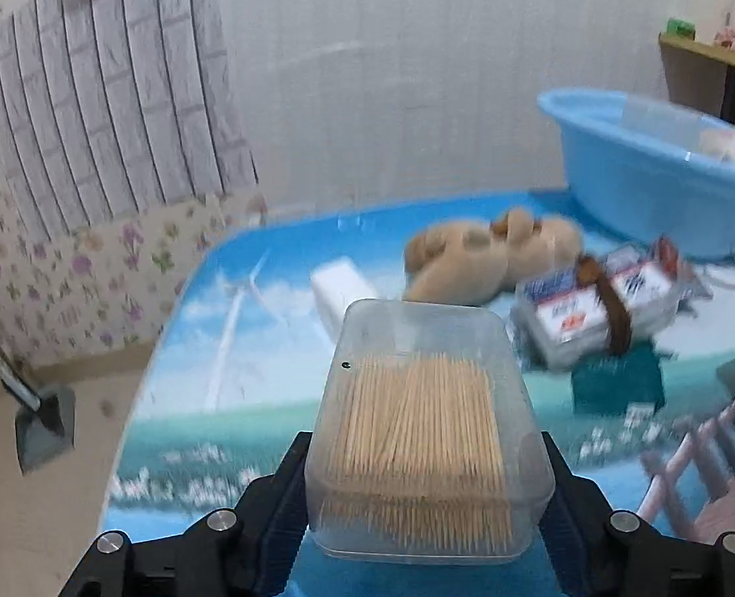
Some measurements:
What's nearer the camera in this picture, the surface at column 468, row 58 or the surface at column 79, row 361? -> surface at column 468, row 58
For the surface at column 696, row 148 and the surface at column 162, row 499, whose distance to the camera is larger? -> surface at column 696, row 148
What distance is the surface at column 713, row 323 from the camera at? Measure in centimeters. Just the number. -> 18.9
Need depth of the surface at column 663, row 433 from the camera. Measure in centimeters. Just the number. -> 14.3
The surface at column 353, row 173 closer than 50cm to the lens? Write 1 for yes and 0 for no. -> 0
